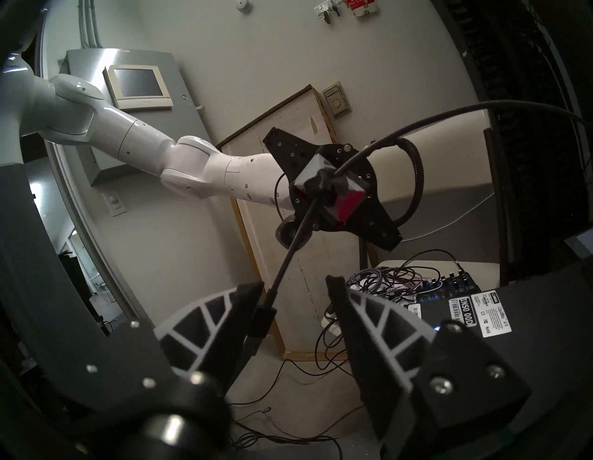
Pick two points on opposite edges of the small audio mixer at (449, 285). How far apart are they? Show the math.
Real size: about 14.6 cm
Endpoints: (416, 292), (473, 281)
Size in pixels = sqrt((473 - 416)^2 + (292 - 281)^2) = 58 px
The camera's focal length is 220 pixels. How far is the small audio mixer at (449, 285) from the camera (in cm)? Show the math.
Depth = focal length * real size / size in pixels = 220 * 14.6 / 58 = 55.4 cm
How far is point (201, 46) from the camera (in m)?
1.112
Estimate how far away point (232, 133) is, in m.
1.138
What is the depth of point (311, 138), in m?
0.979
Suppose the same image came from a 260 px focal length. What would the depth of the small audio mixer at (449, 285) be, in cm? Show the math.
Depth = focal length * real size / size in pixels = 260 * 14.6 / 58 = 65.4 cm
